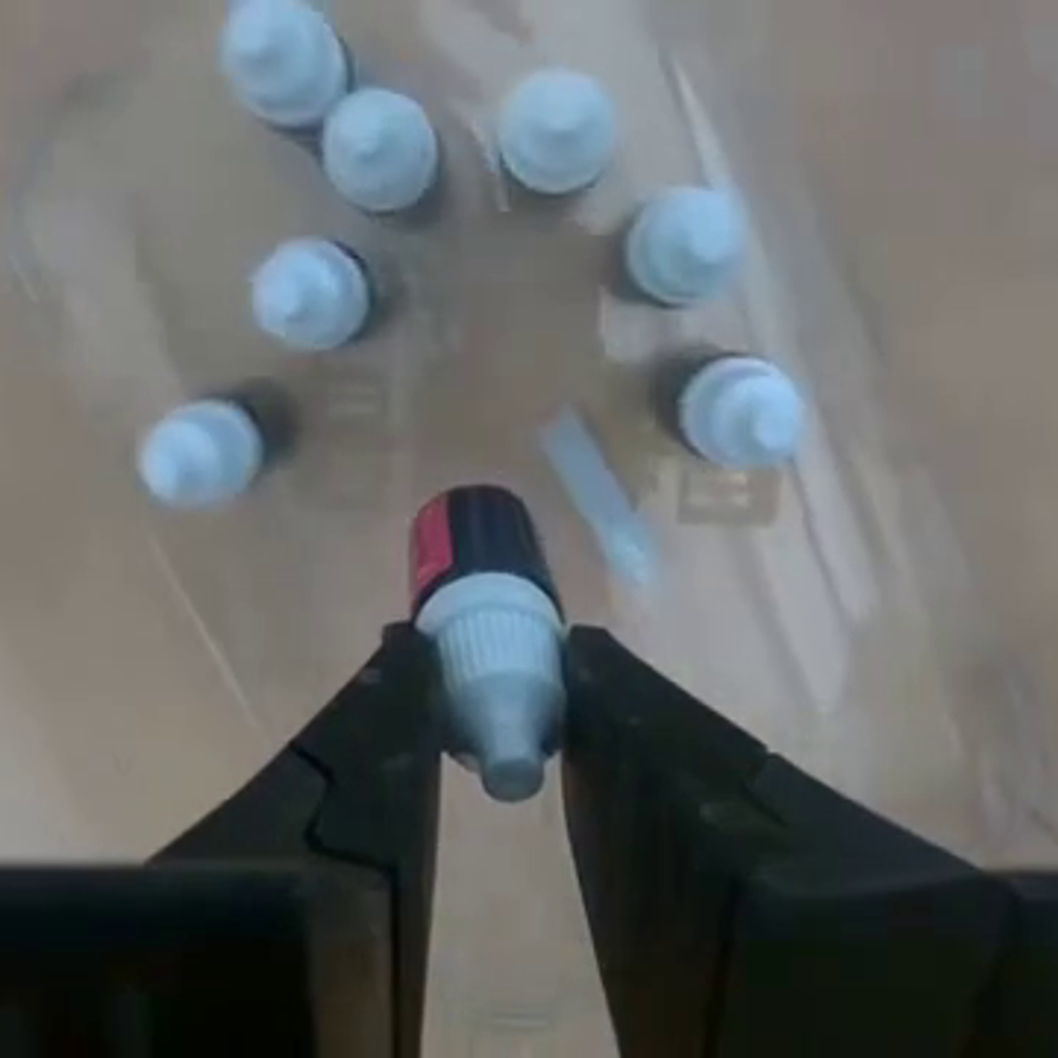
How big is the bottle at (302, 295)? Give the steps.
Physical size ≈ 2.0 cm
Endpoints: (251, 295), (371, 295)
Size in pixels = 371 − 251 = 120 px
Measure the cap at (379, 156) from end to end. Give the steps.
Physical size ≈ 1.8 cm
Endpoints: (379, 89), (379, 210)
Size in pixels = 210 − 89 = 121 px
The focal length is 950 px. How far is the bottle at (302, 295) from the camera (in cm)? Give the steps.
Distance = focal length × physical size / size in pixels = 950 × 2.0 / 120 = 15.8 cm
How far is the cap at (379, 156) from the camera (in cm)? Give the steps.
Distance = focal length × physical size / size in pixels = 950 × 1.8 / 121 = 14.1 cm
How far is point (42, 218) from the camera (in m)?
0.194
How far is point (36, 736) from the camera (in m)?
0.222
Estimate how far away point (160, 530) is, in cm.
20.7
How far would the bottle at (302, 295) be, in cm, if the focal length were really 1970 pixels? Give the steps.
Distance = focal length × physical size / size in pixels = 1970 × 2.0 / 120 = 32.8 cm
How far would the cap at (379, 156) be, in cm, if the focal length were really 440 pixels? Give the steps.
Distance = focal length × physical size / size in pixels = 440 × 1.8 / 121 = 6.5 cm
